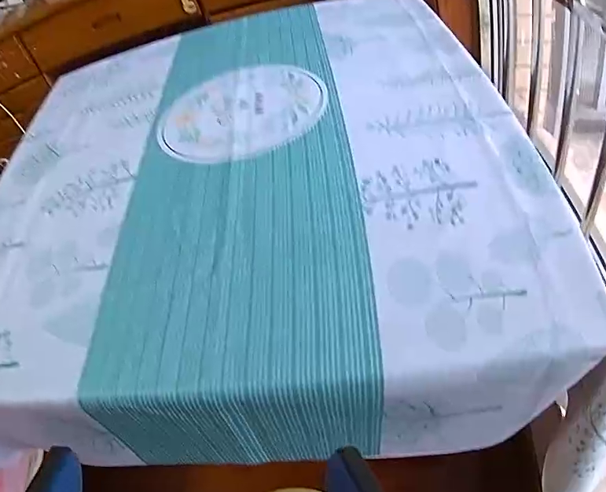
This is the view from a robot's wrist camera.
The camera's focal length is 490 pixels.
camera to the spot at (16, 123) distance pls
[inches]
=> 48.9 in
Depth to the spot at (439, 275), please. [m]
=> 0.343 m
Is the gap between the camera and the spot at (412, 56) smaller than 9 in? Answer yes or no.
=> No
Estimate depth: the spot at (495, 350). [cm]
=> 29.7 cm
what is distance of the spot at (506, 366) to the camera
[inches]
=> 11.6 in
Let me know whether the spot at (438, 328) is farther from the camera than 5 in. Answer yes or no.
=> Yes
